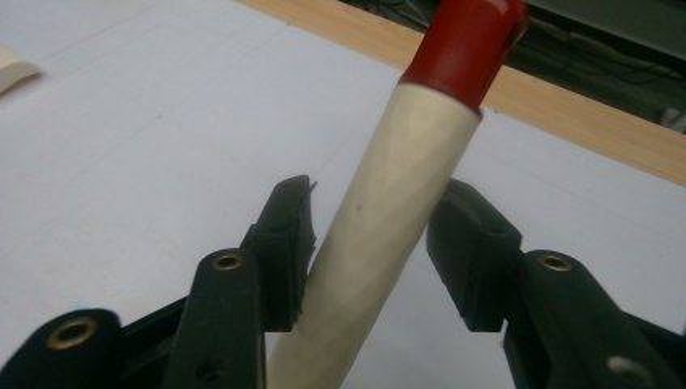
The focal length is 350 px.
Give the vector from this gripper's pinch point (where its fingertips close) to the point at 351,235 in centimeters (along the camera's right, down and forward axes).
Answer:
(-0.6, 0.4, -2.6)

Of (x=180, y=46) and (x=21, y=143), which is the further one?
(x=180, y=46)

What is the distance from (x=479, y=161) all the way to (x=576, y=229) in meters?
0.072

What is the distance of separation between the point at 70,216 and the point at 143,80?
4.85 inches

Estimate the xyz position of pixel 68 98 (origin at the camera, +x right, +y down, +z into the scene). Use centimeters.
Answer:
(-19.8, -7.0, 25.3)

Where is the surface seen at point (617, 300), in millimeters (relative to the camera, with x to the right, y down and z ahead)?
(150, 58, 191)

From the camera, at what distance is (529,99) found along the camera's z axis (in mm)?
314

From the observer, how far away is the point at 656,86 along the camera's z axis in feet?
4.823

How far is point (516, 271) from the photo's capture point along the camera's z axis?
2.83 inches

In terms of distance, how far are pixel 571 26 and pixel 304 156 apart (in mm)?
1796

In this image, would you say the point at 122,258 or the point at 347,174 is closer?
the point at 122,258

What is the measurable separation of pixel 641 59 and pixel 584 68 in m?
0.209

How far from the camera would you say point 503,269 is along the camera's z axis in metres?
0.074

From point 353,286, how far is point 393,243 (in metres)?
0.014

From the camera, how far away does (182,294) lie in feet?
0.586

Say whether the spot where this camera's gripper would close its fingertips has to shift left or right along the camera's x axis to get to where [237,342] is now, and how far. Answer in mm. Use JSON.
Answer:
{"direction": "left", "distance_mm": 24}

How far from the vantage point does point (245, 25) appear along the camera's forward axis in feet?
1.051

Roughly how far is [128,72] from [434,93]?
11.02 inches

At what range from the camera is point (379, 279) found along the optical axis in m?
0.087

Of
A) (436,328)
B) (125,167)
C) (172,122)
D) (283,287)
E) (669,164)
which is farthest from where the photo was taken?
(669,164)

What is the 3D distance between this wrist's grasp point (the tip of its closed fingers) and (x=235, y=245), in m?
0.110

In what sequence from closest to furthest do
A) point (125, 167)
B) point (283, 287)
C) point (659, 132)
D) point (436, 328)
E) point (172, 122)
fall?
point (283, 287) < point (436, 328) < point (125, 167) < point (172, 122) < point (659, 132)

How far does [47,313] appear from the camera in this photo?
0.169 meters

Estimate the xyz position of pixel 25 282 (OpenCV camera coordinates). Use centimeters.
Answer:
(-16.0, 4.5, 17.6)

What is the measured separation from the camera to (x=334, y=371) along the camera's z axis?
92 mm

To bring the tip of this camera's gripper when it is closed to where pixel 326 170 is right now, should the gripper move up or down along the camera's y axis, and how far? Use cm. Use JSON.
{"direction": "up", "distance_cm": 2.2}

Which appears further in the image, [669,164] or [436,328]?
[669,164]
